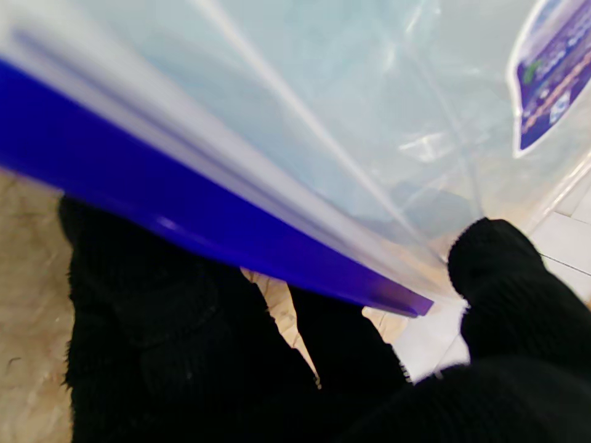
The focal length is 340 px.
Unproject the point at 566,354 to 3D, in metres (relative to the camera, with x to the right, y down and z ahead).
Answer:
(0.044, 0.022, 0.056)

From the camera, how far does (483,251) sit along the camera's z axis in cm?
8.1

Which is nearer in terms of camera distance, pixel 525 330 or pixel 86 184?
pixel 86 184

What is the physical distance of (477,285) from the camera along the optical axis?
0.247 ft

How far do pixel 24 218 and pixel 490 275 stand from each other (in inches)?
4.73

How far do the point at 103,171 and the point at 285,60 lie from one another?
0.07 meters

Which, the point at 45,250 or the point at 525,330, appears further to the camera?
the point at 45,250

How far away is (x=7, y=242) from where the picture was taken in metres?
0.09

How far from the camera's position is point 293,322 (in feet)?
0.70

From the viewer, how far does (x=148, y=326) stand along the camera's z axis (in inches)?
2.12

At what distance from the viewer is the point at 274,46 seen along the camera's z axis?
9.2cm

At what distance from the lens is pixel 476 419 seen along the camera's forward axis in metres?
0.04

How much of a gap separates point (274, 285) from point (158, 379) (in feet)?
0.43

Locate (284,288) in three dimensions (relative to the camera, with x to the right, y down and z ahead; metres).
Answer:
(-0.006, 0.038, 0.191)

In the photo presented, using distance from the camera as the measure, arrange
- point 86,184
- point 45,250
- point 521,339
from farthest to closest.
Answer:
point 45,250
point 521,339
point 86,184

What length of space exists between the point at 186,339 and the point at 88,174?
0.101ft

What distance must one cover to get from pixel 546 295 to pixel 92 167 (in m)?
0.08

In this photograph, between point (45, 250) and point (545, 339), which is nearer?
point (545, 339)

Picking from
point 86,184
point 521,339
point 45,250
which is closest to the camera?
point 86,184

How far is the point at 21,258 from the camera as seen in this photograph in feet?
0.31

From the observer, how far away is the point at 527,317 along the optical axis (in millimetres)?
62

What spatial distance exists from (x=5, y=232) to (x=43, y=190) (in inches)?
0.61

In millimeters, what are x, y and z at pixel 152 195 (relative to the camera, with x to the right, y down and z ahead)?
(-20, -4, 47)
